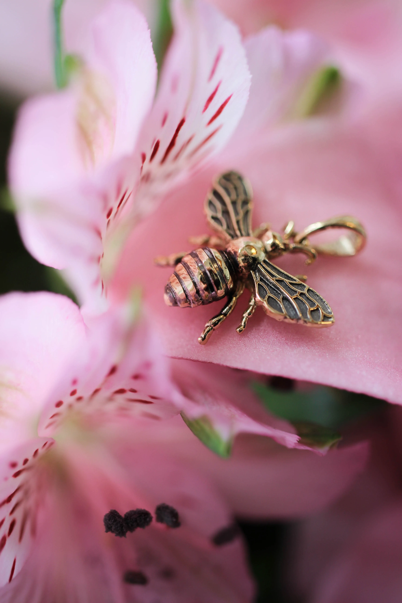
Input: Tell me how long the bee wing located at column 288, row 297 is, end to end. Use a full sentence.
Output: The maximum extent of the bee wing located at column 288, row 297 is roughly 1.1cm.
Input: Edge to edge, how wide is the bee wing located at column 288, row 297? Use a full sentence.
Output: Side to side, the width of the bee wing located at column 288, row 297 is about 0.5cm.
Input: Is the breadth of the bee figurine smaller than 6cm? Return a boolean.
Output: True
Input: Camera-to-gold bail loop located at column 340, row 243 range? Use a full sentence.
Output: The camera is separated from the gold bail loop located at column 340, row 243 by 10.2cm.
